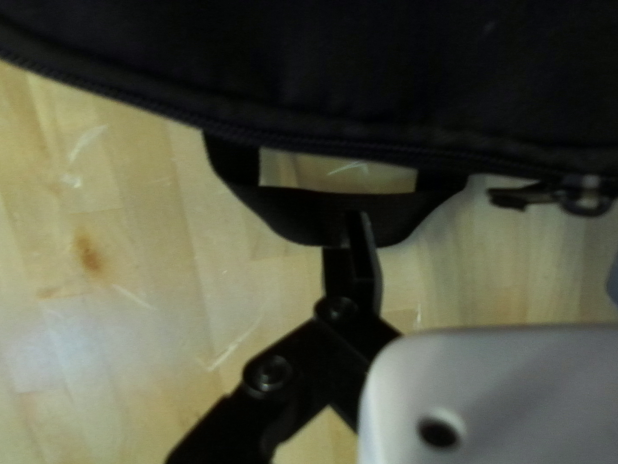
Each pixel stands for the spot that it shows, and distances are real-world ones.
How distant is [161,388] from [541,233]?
0.221 metres

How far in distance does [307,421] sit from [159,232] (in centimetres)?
14.7

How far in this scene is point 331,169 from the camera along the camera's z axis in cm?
21.4

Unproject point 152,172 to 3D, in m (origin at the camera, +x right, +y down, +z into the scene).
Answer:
(-0.074, -0.028, 0.214)

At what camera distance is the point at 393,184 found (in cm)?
21.7

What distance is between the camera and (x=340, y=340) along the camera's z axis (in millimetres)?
97

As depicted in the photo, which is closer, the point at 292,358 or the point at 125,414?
the point at 292,358

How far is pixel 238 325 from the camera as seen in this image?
0.796ft

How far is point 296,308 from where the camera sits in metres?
0.240

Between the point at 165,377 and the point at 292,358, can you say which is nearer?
the point at 292,358

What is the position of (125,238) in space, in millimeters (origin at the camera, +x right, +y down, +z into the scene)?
(-91, 3, 225)

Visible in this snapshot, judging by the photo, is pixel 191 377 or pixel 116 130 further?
pixel 191 377

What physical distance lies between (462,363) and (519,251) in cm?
17.8

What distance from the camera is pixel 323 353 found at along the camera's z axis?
10.0 centimetres

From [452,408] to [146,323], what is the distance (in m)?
0.206

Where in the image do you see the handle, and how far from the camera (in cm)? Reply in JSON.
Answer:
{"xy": [293, 214], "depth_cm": 20.3}

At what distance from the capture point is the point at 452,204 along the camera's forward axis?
22.1cm

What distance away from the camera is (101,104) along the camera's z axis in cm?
20.3
